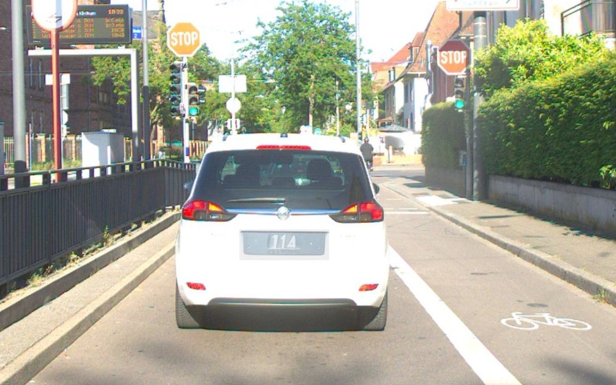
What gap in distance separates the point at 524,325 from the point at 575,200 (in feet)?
29.8

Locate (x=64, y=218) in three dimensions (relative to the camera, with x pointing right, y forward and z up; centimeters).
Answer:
(-252, 1036, -26)

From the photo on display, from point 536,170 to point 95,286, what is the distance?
1176 cm

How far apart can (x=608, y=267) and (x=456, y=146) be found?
18.6 m

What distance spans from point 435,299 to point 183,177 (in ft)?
38.2

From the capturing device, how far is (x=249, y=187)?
25.3 feet

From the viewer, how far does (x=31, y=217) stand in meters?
9.01

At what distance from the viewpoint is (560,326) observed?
8.81 meters

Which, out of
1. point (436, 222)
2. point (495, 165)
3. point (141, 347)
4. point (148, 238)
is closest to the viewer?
point (141, 347)

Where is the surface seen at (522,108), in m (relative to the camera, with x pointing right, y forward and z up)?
(4.40, 20.25, 1.64)

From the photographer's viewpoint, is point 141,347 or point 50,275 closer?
point 141,347

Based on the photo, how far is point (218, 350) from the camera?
24.8 feet

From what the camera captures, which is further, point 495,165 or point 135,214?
point 495,165

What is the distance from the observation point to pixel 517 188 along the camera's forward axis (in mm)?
21933

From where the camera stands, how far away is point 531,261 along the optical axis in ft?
44.7

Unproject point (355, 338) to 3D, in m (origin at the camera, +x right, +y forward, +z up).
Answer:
(0.39, 8.22, -1.14)

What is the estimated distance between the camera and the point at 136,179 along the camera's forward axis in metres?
14.9

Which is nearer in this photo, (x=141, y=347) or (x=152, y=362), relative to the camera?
(x=152, y=362)

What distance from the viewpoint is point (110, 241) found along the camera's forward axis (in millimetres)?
12889

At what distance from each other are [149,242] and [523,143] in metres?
9.36

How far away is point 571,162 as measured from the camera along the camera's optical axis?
56.5 feet

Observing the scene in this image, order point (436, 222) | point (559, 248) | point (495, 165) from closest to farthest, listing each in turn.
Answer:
point (559, 248)
point (436, 222)
point (495, 165)

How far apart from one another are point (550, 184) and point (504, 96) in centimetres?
352
